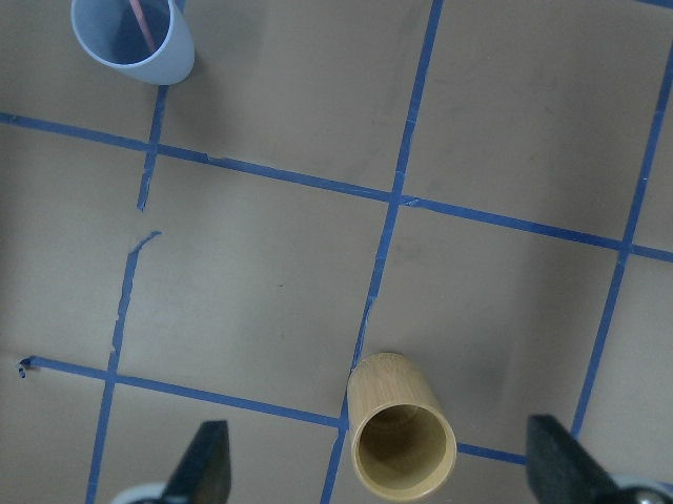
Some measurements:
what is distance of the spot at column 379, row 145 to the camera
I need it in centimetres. Looks like 48.1cm.
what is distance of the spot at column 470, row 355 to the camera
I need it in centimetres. Looks like 50.2cm.
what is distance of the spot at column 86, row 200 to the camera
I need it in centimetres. Looks like 48.8cm.
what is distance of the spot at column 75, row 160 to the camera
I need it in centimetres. Looks like 48.4cm.
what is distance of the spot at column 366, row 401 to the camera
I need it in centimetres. Looks like 40.3cm.
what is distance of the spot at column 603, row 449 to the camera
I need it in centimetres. Looks like 51.1cm.
